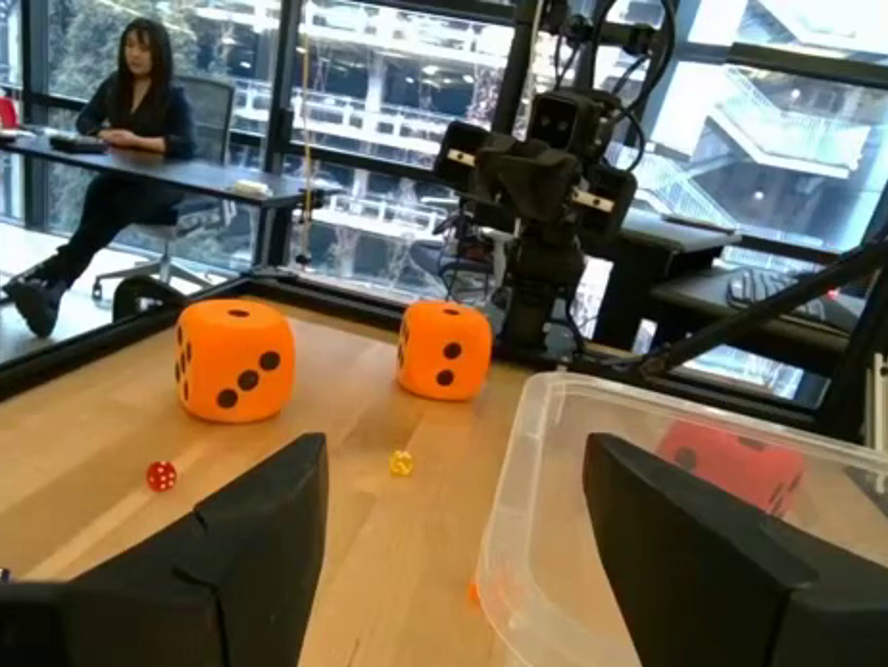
For a person standing opposite the camera and facing it, which side of the tiny yellow die at 402,462 is the red die at 748,468 on from their point of view, left or right?

left

If a depth map placed the tiny yellow die at 402,462 at the distance where the red die at 748,468 really is, would the mapped distance for the tiny yellow die at 402,462 be too high or too low?

too low

Considering only the tiny yellow die at 402,462 and the red die at 748,468, is the red die at 748,468 in the background or the foreground?

the foreground

As the wrist camera sees it, which direction, right or left, brings the gripper toward contact with the red die at 748,468?

right

